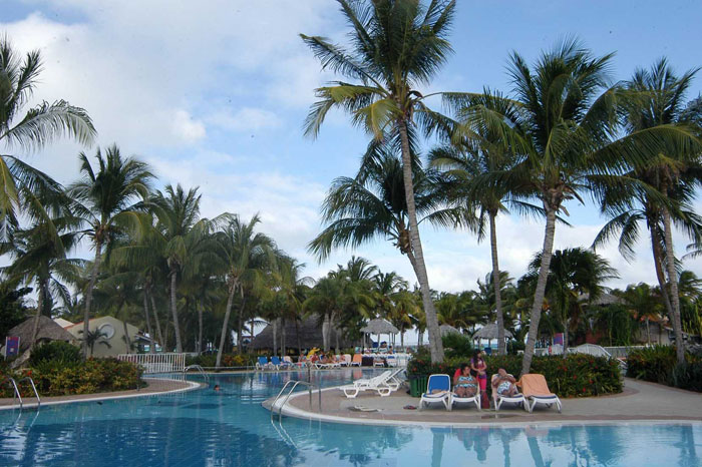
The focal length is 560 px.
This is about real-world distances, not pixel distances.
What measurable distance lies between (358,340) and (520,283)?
2445 cm

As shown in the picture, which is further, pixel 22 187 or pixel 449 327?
pixel 449 327

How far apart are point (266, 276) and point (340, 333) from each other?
15742mm

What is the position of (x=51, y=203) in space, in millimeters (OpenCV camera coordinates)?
(-8693, -859, 16359)

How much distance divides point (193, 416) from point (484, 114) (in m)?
9.26

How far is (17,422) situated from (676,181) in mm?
18096

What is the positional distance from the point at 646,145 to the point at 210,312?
1426 inches

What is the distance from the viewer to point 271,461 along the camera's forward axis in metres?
7.57

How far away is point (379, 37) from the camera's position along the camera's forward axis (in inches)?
569

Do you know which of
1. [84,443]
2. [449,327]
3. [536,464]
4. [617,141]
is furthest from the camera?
[449,327]

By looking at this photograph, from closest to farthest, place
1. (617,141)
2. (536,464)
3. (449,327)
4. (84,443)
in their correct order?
(536,464)
(84,443)
(617,141)
(449,327)

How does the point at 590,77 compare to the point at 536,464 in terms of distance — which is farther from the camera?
the point at 590,77

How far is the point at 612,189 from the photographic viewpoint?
572 inches

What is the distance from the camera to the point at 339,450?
831 centimetres

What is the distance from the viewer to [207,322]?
46125 mm

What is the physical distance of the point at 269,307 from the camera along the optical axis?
36594 mm

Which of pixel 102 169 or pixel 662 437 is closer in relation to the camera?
pixel 662 437

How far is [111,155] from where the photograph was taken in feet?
63.0

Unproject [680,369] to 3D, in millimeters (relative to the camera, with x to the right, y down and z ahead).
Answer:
(9306, 3838, 15914)

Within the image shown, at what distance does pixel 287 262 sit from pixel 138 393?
15735mm

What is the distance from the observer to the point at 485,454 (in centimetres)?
800

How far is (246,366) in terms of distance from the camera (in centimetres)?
3083

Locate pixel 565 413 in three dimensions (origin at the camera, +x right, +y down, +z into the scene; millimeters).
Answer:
(4252, 3575, 11188)
